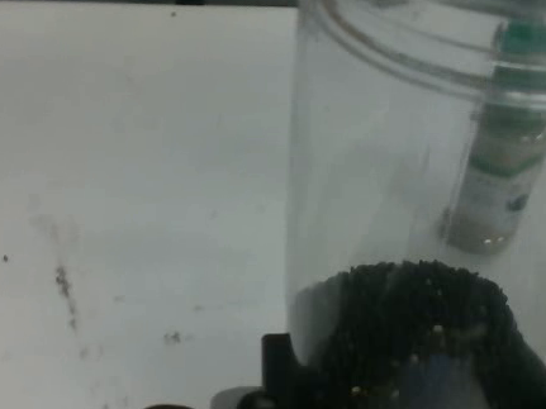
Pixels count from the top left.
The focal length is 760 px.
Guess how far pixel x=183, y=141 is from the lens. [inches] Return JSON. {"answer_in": 16.7}
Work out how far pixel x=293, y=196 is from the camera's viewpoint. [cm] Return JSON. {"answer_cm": 39.6}
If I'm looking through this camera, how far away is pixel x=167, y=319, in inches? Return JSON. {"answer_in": 12.8}
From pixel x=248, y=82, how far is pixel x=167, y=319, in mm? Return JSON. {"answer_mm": 195}
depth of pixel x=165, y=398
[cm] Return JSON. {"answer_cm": 29.4}
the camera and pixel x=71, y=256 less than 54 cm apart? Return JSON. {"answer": true}
